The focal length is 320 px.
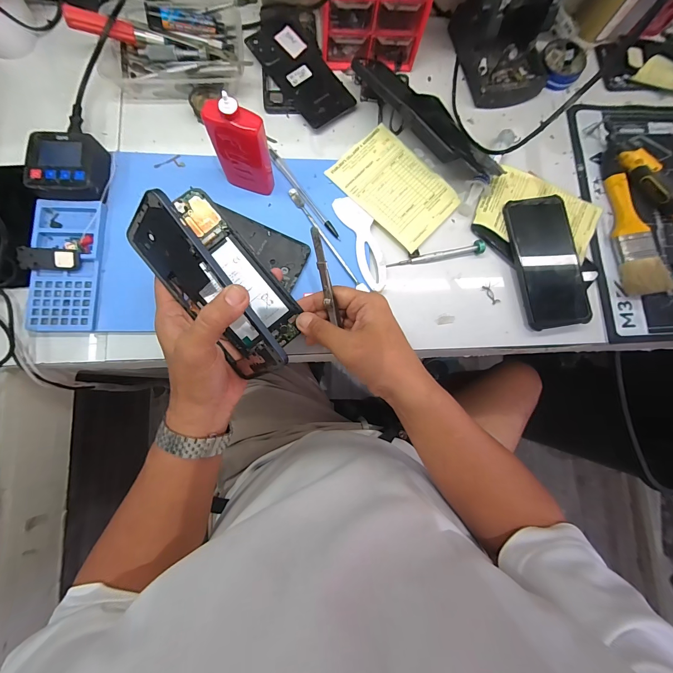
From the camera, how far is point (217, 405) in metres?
0.286

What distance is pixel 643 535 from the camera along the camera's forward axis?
44.60 inches

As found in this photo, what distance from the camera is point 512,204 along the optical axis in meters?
0.407

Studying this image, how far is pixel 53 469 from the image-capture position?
41.1 cm

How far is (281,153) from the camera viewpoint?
1.355ft

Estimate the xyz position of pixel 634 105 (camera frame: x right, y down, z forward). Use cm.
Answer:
(44.5, -34.5, 47.8)

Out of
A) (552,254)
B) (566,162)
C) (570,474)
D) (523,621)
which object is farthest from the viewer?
(570,474)

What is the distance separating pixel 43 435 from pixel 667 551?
174.1 centimetres

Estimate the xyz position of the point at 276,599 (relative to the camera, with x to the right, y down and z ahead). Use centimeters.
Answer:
(-3.8, 16.5, 20.1)

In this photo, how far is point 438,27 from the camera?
0.468 meters

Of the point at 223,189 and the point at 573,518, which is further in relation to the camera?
the point at 573,518

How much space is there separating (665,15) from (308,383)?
79.6 centimetres

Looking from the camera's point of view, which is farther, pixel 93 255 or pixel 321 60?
pixel 321 60

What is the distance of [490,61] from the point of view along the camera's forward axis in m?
0.448

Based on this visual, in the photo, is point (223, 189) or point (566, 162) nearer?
point (223, 189)

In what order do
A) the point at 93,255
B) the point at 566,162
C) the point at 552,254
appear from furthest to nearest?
1. the point at 566,162
2. the point at 552,254
3. the point at 93,255

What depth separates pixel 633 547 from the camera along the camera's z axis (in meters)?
1.146

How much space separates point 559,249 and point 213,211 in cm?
41.1

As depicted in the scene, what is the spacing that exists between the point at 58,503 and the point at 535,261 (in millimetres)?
680

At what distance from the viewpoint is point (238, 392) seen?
306 millimetres

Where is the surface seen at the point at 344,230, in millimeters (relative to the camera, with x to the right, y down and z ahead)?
(10, -131, 394)

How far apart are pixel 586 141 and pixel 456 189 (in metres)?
0.217

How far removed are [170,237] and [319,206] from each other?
0.202 m
